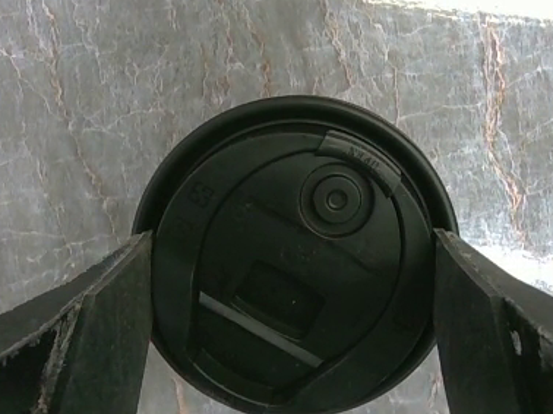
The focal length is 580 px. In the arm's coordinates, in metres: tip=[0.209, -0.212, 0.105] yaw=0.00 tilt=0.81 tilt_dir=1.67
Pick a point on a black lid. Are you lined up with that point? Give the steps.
Black lid: pixel (296, 209)
Where the gripper would land if lowered vertically: (296, 247)
Error right in the image ≈ 0.001 m
Error up in the image ≈ 0.011 m
Image right, in the arm's axes = (cos(yaw), sin(yaw)) = (cos(0.00), sin(0.00)) = (1.000, 0.000)
Image up, in the arm's axes = (-sin(yaw), cos(yaw)) = (0.000, 1.000)
Move = error right * image right + error up * image up = 0.001 * (1.000, 0.000) + 0.011 * (0.000, 1.000) = (0.001, 0.011) m
New position = tip + move = (0.209, -0.212) + (0.001, 0.011) = (0.210, -0.201) m
Distance to move = sqrt(0.001^2 + 0.011^2) = 0.011 m
Lined up (within 0.02 m)? 0.011 < 0.02, so yes
